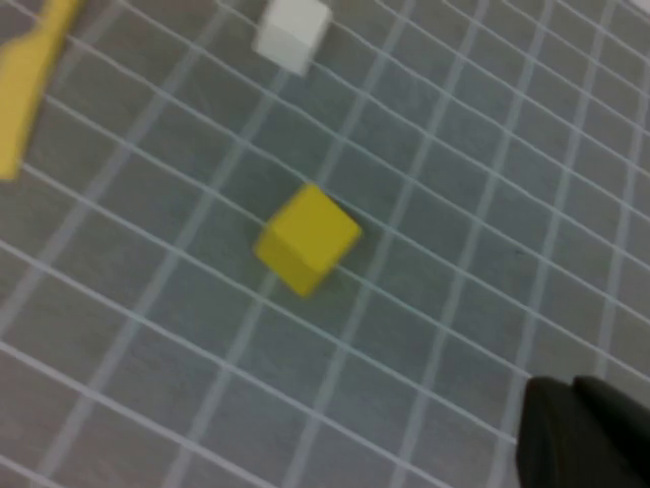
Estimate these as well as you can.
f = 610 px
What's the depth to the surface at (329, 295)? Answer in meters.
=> 0.326 meters
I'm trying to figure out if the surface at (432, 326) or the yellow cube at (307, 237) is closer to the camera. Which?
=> The yellow cube at (307, 237)
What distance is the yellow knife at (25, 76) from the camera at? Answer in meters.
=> 0.313 meters
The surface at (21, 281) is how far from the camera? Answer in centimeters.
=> 28.0 centimeters
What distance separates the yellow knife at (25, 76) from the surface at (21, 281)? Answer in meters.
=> 0.108 meters
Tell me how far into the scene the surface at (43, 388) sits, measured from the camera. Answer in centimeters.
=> 26.7 centimeters
